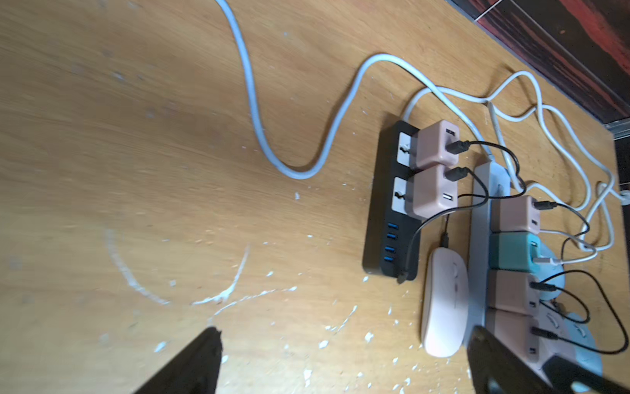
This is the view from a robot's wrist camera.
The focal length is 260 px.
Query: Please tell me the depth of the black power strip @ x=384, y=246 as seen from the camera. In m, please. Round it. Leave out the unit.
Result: 0.25
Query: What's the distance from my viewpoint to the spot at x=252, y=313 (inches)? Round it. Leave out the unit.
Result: 9
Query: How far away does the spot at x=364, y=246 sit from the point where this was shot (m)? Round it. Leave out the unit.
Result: 0.27
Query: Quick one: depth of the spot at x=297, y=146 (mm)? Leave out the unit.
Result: 263
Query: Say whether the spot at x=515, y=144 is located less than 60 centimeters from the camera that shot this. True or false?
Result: true
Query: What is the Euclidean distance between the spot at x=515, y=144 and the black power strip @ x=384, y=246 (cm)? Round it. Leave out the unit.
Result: 34
